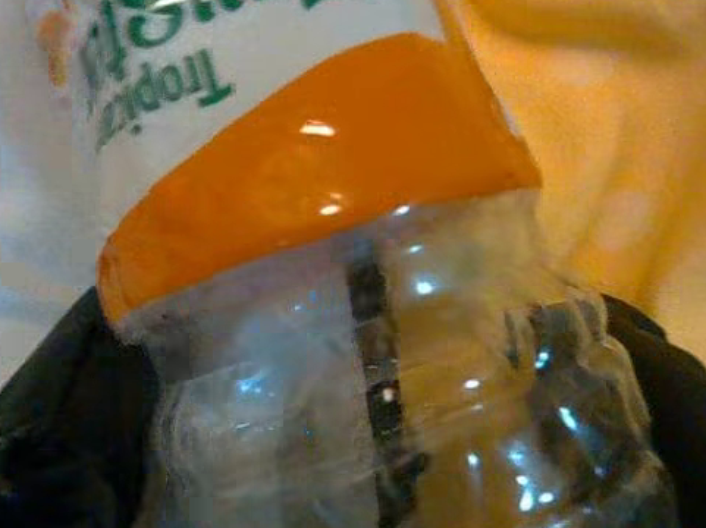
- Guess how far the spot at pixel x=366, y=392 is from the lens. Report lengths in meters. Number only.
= 0.065
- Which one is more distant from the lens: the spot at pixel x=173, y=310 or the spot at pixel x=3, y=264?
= spot at pixel x=3, y=264
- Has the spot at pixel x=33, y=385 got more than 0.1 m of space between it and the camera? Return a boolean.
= false
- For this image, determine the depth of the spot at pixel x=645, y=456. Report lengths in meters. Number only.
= 0.069
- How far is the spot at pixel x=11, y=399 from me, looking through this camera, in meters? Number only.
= 0.064
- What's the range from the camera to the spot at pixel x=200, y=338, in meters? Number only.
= 0.068
